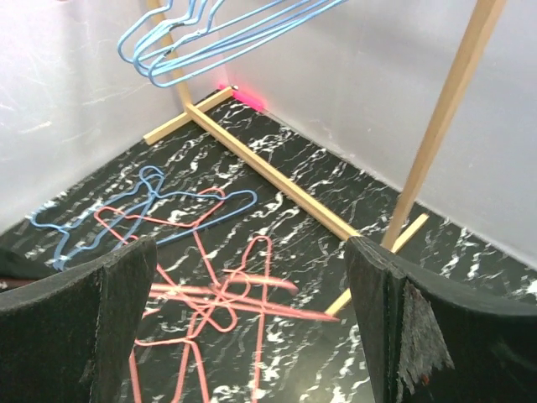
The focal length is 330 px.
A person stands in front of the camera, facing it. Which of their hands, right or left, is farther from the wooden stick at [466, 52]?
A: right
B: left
A

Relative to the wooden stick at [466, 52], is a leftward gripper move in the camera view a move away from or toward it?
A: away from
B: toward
A

